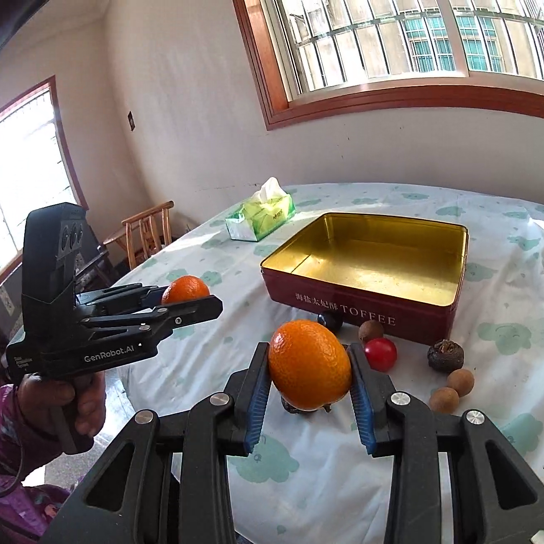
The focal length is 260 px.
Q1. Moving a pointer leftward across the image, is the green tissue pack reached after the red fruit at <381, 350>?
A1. yes

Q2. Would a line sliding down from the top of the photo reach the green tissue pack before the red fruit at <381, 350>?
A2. yes

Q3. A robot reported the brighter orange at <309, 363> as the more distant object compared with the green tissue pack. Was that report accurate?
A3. no

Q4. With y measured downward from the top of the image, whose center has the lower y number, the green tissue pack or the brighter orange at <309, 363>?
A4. the green tissue pack

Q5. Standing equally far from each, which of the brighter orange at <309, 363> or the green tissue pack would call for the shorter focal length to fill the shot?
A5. the green tissue pack

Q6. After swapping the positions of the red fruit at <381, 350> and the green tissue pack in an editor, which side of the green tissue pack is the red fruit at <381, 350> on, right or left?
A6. left

